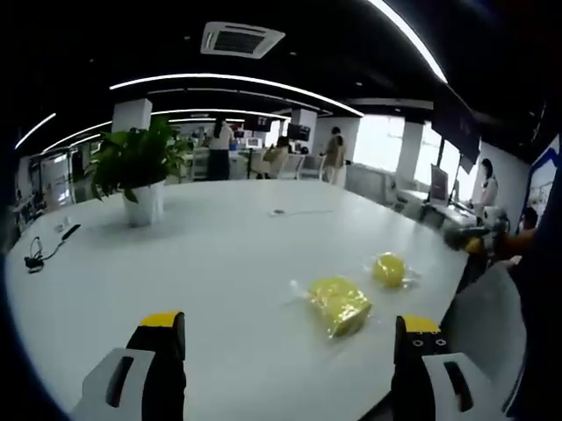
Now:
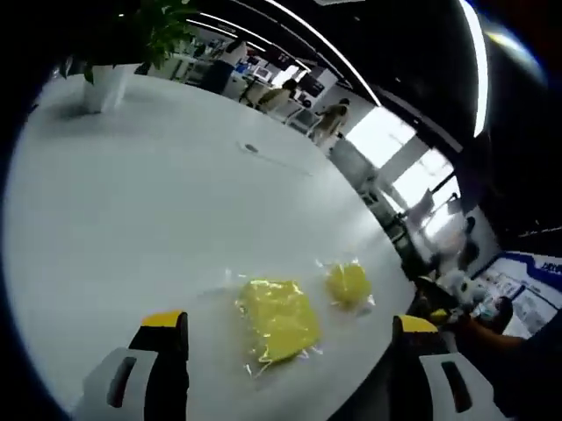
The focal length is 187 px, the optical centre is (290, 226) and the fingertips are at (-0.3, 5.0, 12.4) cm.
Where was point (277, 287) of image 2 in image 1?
[331, 281]
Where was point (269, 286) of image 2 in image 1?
[327, 283]
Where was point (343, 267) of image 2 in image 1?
[380, 260]
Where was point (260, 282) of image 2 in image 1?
[319, 282]
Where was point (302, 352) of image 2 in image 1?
[365, 324]
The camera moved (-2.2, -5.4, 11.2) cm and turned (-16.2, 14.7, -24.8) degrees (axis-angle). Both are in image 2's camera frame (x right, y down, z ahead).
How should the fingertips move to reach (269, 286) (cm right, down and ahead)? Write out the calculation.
Match in image 1: (327, 283)
Lens distortion: small
Corrected for the turn = (327, 283) rotated by (16.2, -14.7, 24.8) degrees = (264, 229)
Disparity in y = 229 − 286 = -57 px
Pixels from centre = 229 − 226 = 3 px
Depth = (focal length × move down − pixels from centre × move ahead) / disparity = (187 × (-5.4) − 3 × 11.2) / (-57) = (-1009.8 − 33.6) / (-57) = -1043.4 / (-57) = 18.3 cm
Right of the camera ≈ -2.1 cm
Down from the camera ≈ 6.1 cm
Offset = (right, down, depth) − fingertips = (-2.1, 6.1, 18.3) − (-0.3, 5.0, 12.4) = (-1.8, 1.1, 5.9) cm
Between the fingers? no
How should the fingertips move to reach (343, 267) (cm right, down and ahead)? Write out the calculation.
Match in image 1: (380, 260)
Lens distortion: too large to triangulate
Depth ≈ 31.3 cm
Right of the camera ≈ 9.4 cm
Down from the camera ≈ 7.4 cm
Offset = (right, down, depth) − fingertips = (9.4, 7.4, 31.3) − (-0.3, 5.0, 12.4) = (9.7, 2.4, 18.9) cm
Between the fingers? no
